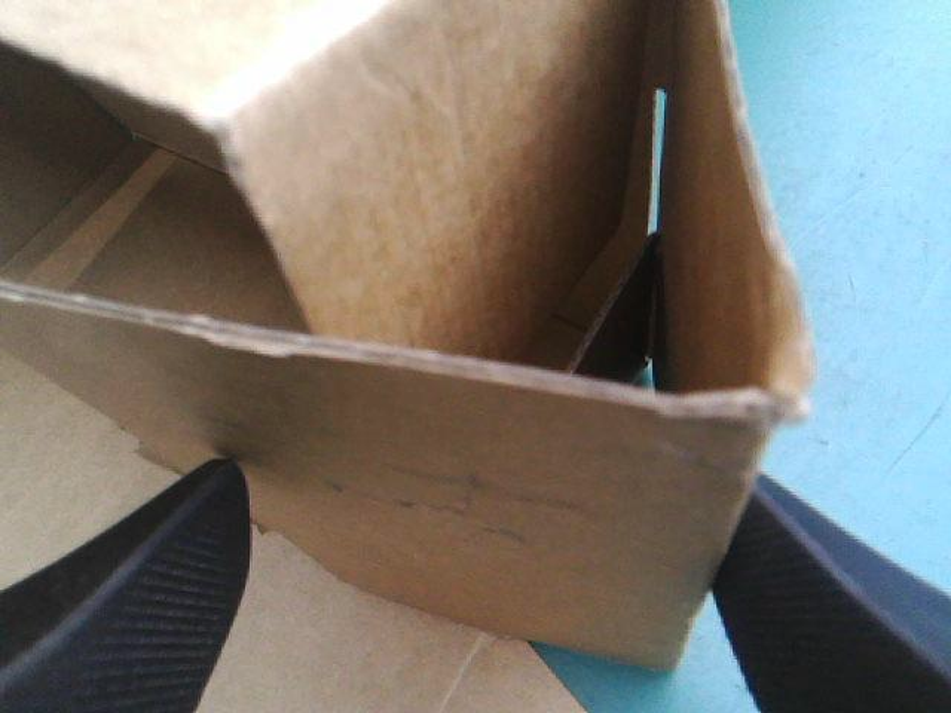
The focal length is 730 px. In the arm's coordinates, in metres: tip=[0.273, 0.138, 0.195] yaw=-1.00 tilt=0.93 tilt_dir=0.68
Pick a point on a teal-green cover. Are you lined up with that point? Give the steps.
Teal-green cover: at (877, 178)
Where the gripper would land, going straight down: (481, 514)
Gap right in the image ≈ 0.142 m
Gap up in the image ≈ 0.167 m
Image right, in the arm's axes = (cos(yaw), sin(yaw)) = (cos(-1.00), sin(-1.00)) = (0.540, -0.841)
Image up, in the arm's axes = (-sin(yaw), cos(yaw)) = (0.841, 0.540)
Move = gap right · image right + gap up · image up = 0.142 · (0.540, -0.841) + 0.167 · (0.841, 0.540) = (0.217, -0.029) m
New position = tip + move = (0.273, 0.138) + (0.217, -0.029) = (0.490, 0.109) m
Distance to move = √(0.217² + (-0.029)²) = 0.219 m
Lined up (within 0.02 m)? 0.219 ≥ 0.02, so no
